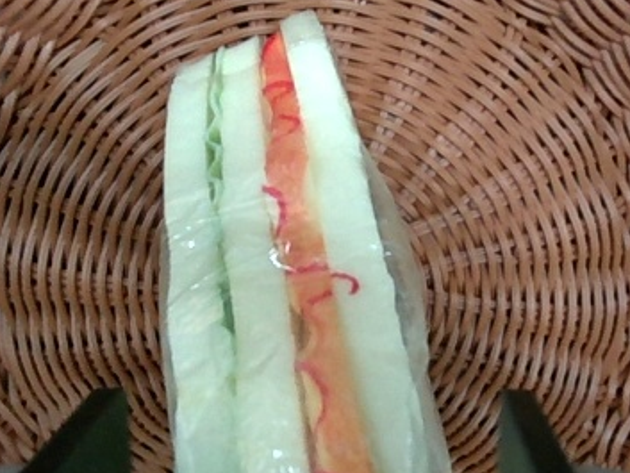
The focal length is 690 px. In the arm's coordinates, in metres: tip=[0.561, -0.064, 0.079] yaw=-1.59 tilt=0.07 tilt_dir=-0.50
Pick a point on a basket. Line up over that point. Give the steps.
Basket: pixel (586, 109)
Going straight down, the gripper lands at: (319, 407)
Offset right in the picture ≈ 0.085 m
Offset up in the picture ≈ 0.070 m
Picture right, in the arm's axes = (cos(yaw), sin(yaw)) = (cos(-1.59), sin(-1.59)) = (-0.019, -1.000)
Picture up, in the arm's axes = (-sin(yaw), cos(yaw)) = (1.000, -0.019)
Move = offset right × picture right + offset up × picture up = 0.085 × (-0.019, -1.000) + 0.070 × (1.000, -0.019) = (0.068, -0.086) m
Goal = tip + move = (0.561, -0.064) + (0.068, -0.086) = (0.629, -0.150) m
Distance to move = √(0.068² + (-0.086)²) = 0.110 m
Lined up before moving (within 0.02 m)? 0.110 ≥ 0.02, so no
